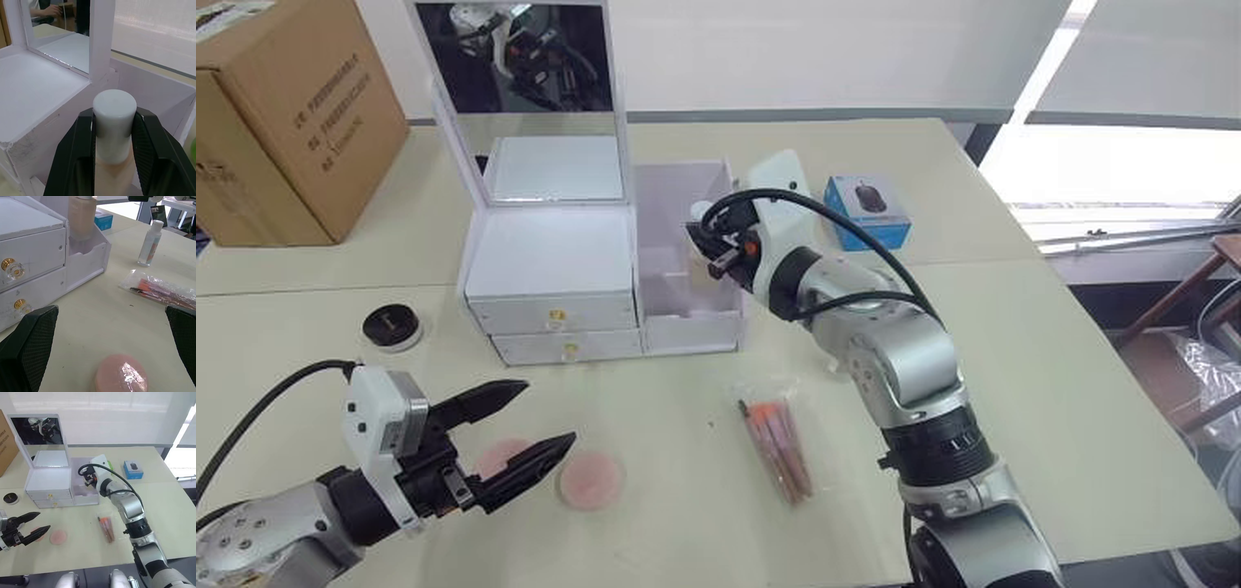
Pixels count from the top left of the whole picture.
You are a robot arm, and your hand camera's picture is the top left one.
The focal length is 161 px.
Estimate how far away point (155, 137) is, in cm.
6.5
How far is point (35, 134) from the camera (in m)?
0.14
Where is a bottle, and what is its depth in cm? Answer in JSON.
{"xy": [114, 122], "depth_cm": 8.2}
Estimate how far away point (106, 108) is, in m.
0.08
